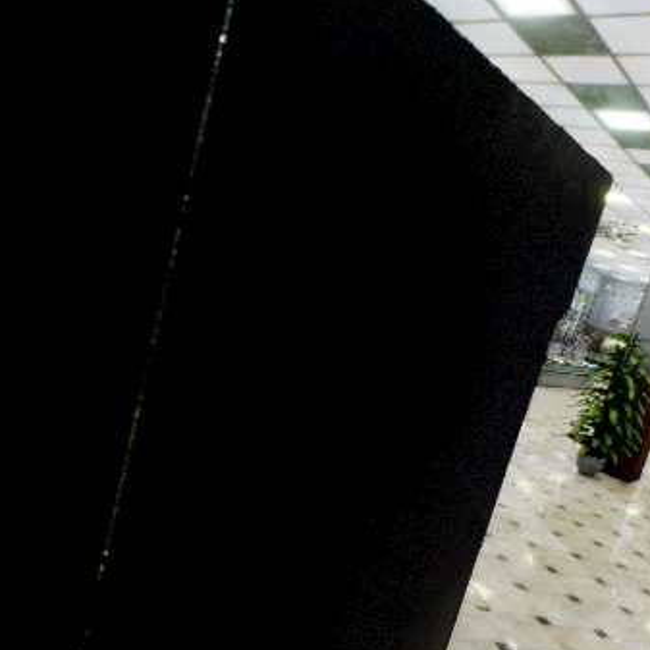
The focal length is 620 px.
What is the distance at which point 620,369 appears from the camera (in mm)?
8574

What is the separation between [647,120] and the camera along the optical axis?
8822 millimetres

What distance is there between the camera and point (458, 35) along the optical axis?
0.74 metres

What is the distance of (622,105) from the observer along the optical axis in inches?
335

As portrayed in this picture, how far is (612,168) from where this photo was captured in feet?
38.8

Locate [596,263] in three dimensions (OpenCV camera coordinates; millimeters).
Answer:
(12599, -2751, 28748)

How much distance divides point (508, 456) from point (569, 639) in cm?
358

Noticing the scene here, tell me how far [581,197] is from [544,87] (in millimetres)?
8548

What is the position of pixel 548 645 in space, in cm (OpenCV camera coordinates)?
(145, 208, 385)

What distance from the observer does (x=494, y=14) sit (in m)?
6.97

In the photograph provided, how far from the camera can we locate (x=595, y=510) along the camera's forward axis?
7123mm

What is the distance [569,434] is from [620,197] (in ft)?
24.9

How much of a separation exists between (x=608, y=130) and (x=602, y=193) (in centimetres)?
973

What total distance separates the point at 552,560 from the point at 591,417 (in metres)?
3.67

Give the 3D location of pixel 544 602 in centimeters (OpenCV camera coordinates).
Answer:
(163, 207, 443)

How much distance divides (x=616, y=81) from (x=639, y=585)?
5.93 m

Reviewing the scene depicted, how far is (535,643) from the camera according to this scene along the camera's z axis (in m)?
3.83

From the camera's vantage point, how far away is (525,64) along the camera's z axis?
810cm
